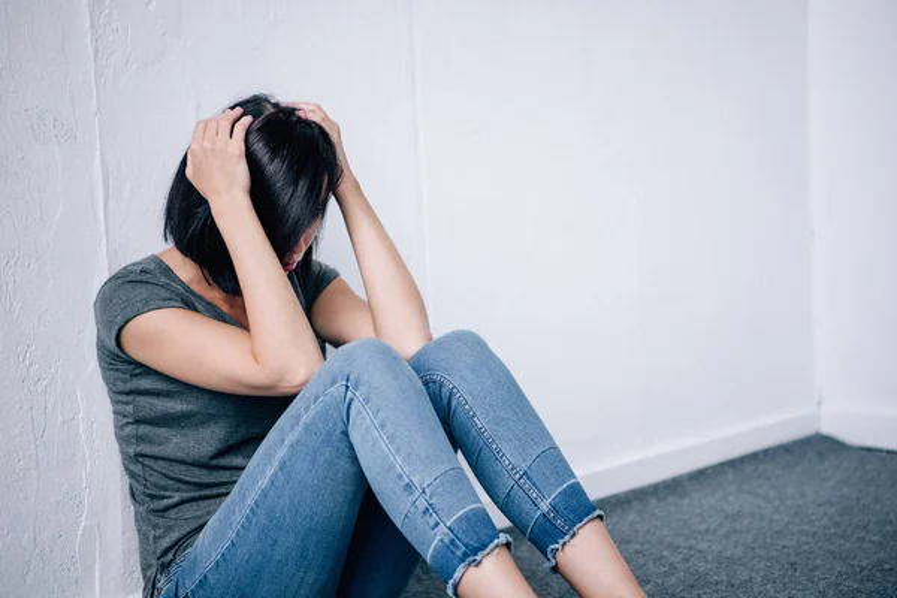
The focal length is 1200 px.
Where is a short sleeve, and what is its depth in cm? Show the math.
Pixel: (127, 305)
Edge pixels: (97, 332), (159, 281)
Size in the image = sqrt((159 - 97)^2 + (332 - 281)^2) = 80 px
Real size: about 10.0 cm
Distance from the camera = focal length * real size / size in the image = 1200 * 10.0 / 80 = 150.0 cm
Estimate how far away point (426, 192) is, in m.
2.13
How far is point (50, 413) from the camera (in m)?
1.70
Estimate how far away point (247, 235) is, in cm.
149.5
